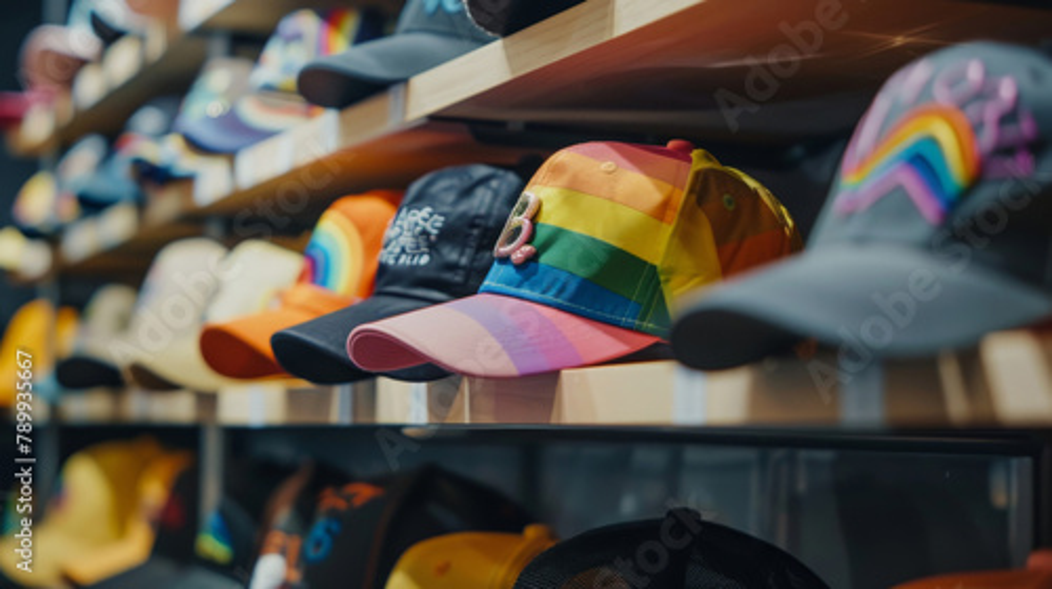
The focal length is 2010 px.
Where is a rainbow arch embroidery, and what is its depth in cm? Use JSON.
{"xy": [916, 165], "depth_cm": 91.0}
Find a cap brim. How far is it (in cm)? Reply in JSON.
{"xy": [491, 339], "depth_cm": 111.9}
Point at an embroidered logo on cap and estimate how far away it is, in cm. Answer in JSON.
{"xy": [518, 230], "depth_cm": 118.0}
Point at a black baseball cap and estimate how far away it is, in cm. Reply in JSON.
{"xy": [413, 268], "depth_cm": 130.3}
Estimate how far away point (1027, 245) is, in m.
0.887
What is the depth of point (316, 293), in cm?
142.3
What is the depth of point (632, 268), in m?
1.126
